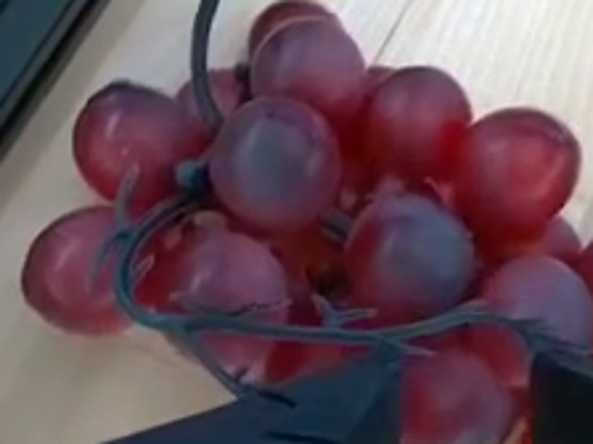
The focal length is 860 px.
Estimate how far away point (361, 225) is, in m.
0.129
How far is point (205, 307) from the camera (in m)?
0.119
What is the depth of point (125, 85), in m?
0.133
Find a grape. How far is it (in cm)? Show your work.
Location: (273, 157)
Edges: (275, 99), (275, 231)
Apparent size = 231 - 99 = 132 px
Actual size ≈ 1.9 cm
Distance = focal length · actual size / apparent size = 860 · 1.9 / 132 = 12.4 cm
